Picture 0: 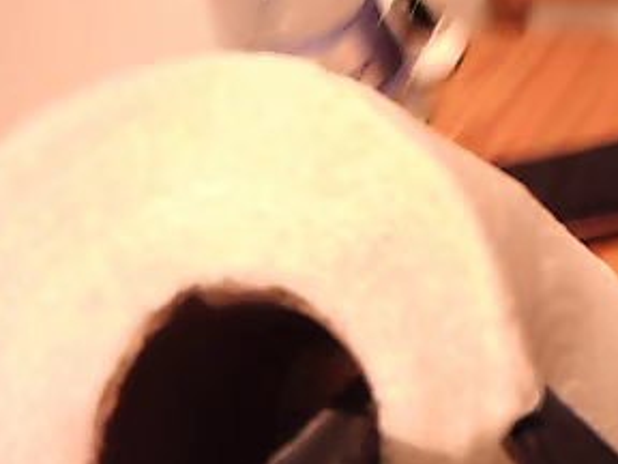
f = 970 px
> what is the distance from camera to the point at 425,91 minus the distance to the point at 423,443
96.1 centimetres.
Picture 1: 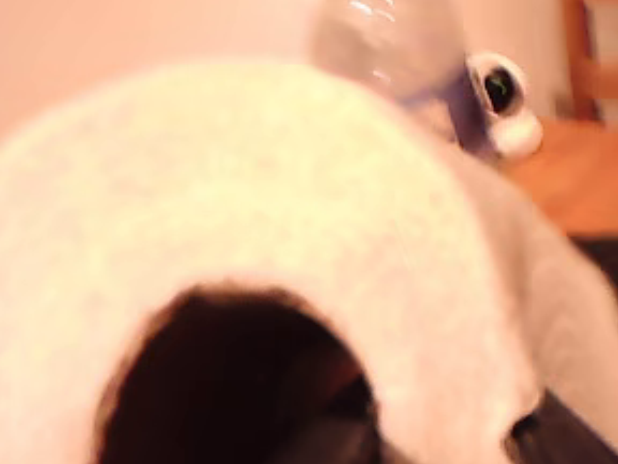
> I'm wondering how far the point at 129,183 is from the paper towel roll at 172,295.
1.4 centimetres.
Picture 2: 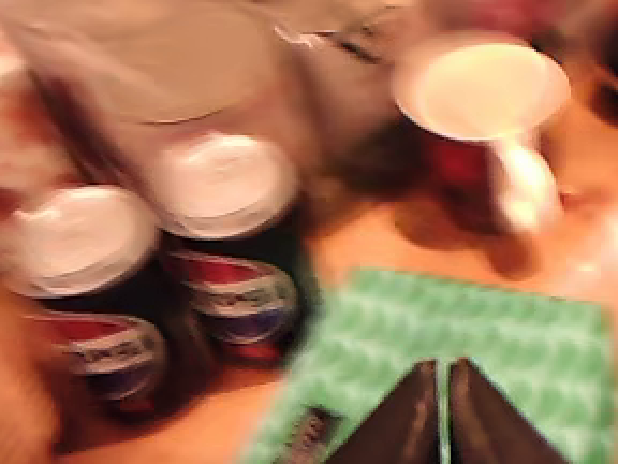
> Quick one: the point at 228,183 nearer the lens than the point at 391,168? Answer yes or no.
Yes.
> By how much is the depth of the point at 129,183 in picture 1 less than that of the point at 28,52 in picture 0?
76.7 centimetres.
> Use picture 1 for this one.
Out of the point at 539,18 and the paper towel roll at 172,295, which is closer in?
The paper towel roll at 172,295.
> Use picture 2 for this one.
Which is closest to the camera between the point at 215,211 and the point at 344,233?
The point at 215,211.
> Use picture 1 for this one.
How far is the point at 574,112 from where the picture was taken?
123.9 centimetres.
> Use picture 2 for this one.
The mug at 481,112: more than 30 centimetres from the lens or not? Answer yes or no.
Yes.
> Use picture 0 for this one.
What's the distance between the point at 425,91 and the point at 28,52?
42.0 centimetres.
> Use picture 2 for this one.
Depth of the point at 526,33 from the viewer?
57.5 centimetres.
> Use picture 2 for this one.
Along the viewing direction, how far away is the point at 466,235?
54.5 centimetres.
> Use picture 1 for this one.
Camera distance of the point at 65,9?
86.0 centimetres.
